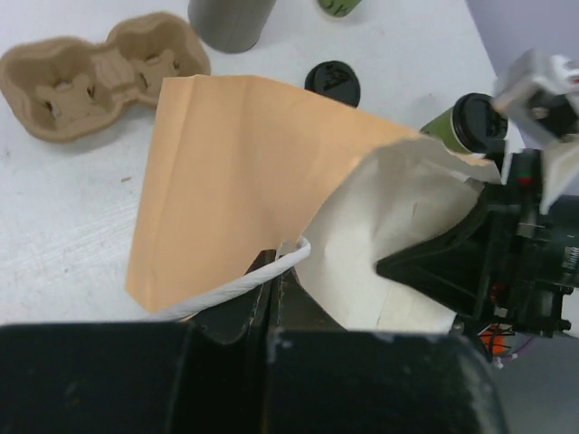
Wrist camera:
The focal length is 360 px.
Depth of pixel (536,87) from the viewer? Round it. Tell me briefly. From the viewpoint of this photo, pixel (536,87) is 17 centimetres away.
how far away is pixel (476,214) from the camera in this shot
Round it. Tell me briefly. The z-distance from the camera to pixel (476,214) is 20 centimetres.
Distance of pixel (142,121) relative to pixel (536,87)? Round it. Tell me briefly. A straight line from pixel (536,87) to pixel (142,121) would be 42 centimetres long.
